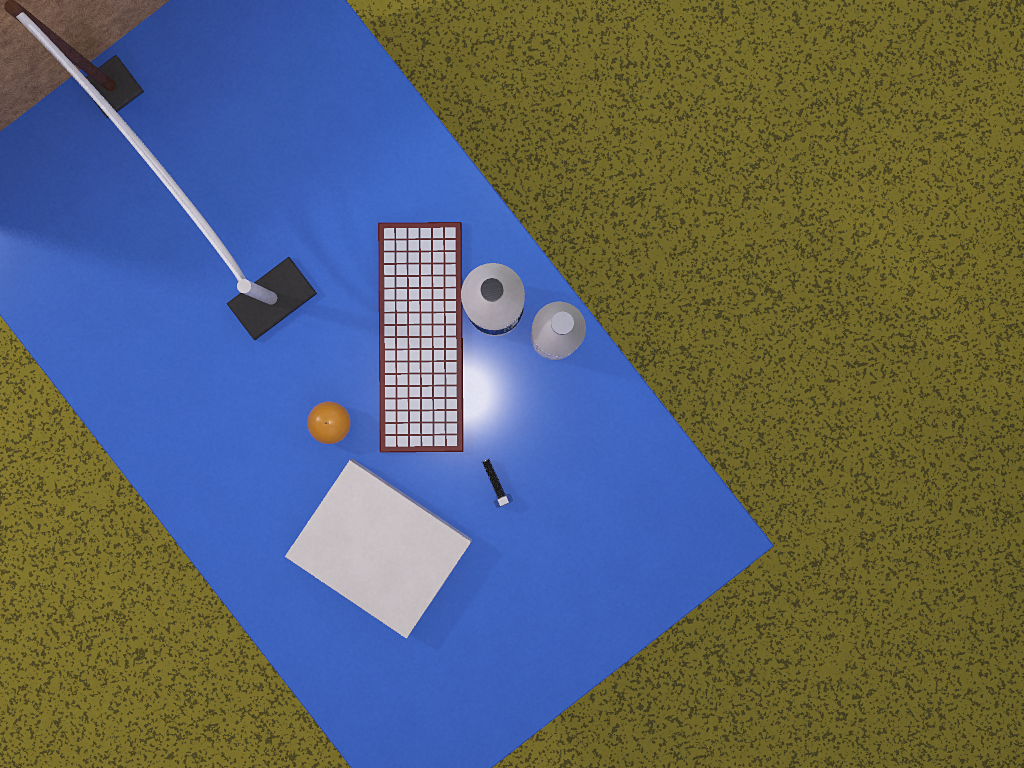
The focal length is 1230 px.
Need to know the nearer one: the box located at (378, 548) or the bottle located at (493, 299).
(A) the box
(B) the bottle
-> B
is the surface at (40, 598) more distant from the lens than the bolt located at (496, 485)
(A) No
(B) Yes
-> B
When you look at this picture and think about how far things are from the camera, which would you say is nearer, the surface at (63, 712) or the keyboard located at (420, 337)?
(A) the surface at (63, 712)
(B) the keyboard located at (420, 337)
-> B
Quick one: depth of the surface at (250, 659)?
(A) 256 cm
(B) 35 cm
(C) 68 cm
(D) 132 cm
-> A
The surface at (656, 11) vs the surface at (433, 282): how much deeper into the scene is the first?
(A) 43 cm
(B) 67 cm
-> B
